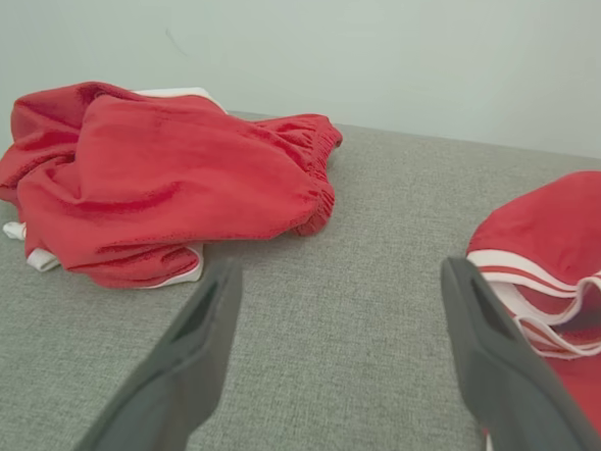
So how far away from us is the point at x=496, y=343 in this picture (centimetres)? 8.1
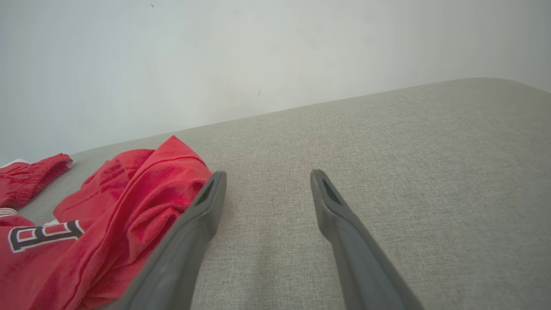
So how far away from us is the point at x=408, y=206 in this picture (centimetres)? 16.9
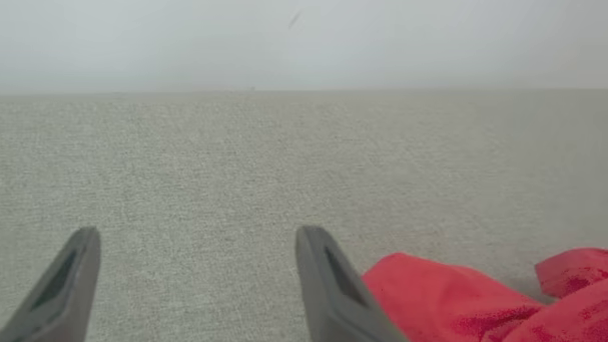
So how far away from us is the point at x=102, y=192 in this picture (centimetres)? 27.7
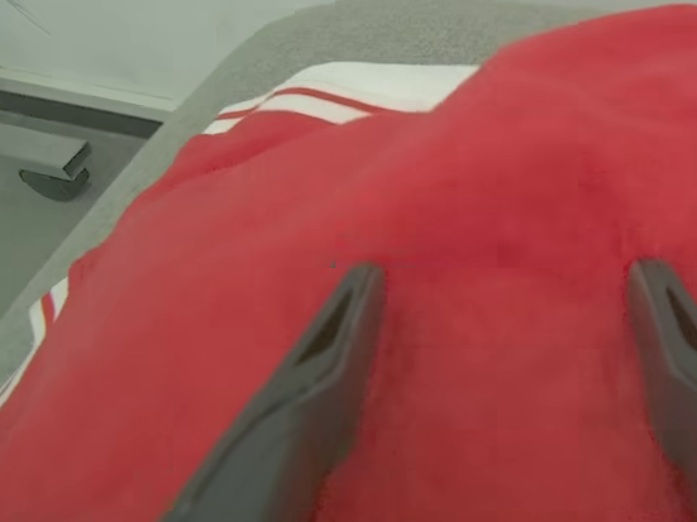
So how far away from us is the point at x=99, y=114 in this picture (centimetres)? 80.3
